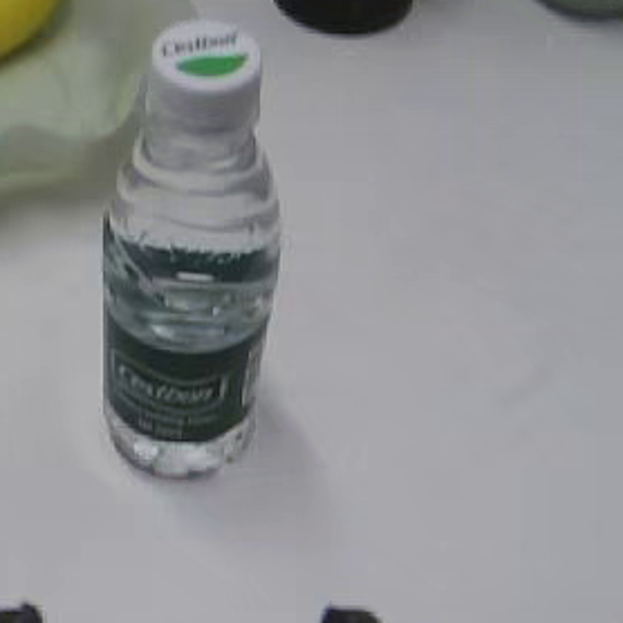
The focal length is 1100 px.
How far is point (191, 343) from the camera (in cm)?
35.7
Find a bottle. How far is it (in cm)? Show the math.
Location: (193, 220)
Edges: (104, 248), (279, 248)
Span in the image = 279 − 104 = 175 px
Actual span ≈ 5.5 cm
Distance = focal length × actual span / span in the image = 1100 × 5.5 / 175 = 34.6 cm
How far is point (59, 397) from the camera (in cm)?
44.5
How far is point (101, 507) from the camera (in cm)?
41.5
